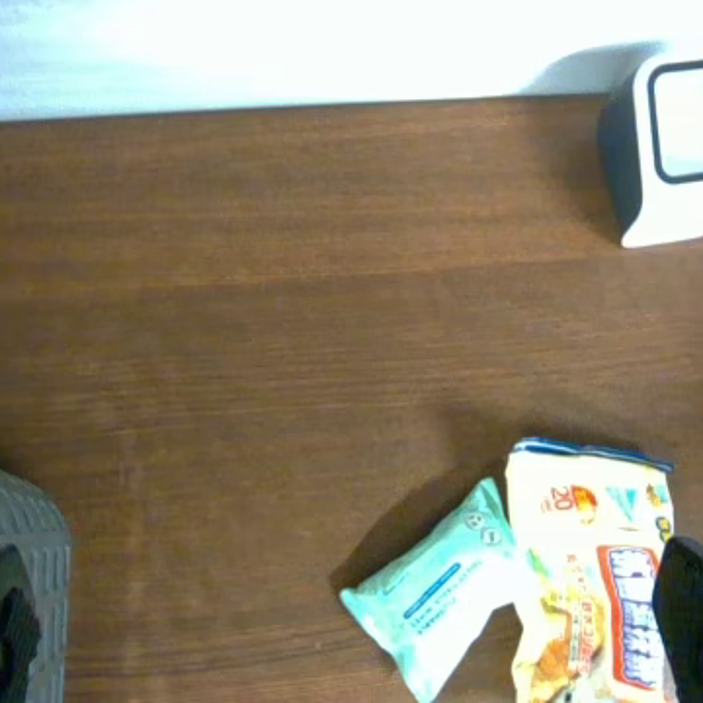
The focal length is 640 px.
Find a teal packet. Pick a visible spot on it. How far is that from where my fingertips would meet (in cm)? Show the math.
Where the fingertips would meet: pixel (342, 577), depth ≈ 9.5 cm
Teal packet: pixel (426, 602), depth ≈ 41.3 cm
Ahead = object depth - fingertip depth = 41.3 - 9.5 = 31.8 cm
Right of the fingertips ≈ 5.2 cm
Down from the fingertips ≈ 12.9 cm
Total distance = sqrt(ahead^2 + right^2 + down^2) = sqrt(31.8^2 + 5.2^2 + 12.9^2) = 34.7 cm
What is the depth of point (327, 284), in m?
0.488
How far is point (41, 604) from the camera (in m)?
0.365
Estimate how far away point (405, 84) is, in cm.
51.4
